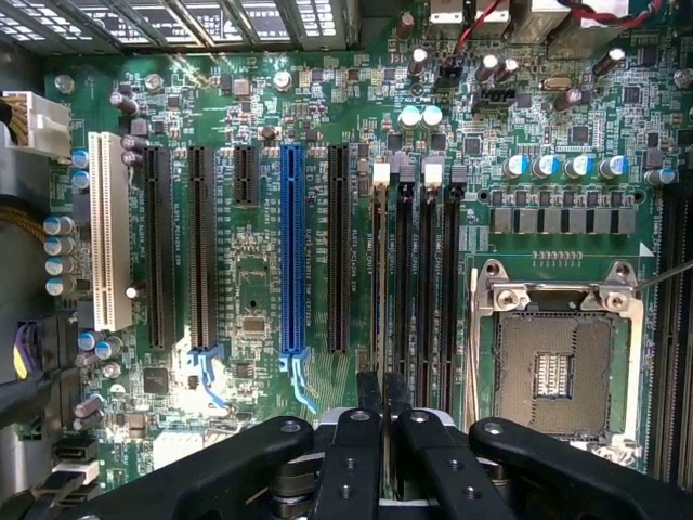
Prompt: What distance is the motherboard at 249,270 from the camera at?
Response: Somewhere near 19.2 cm.

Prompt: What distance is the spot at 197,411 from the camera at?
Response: Somewhere near 19.8 cm.

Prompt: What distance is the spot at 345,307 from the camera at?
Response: Somewhere near 18.6 cm.

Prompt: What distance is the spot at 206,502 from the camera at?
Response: Somewhere near 8.0 cm.

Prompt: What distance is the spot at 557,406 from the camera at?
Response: Somewhere near 18.8 cm.

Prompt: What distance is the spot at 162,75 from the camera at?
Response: Somewhere near 18.7 cm.

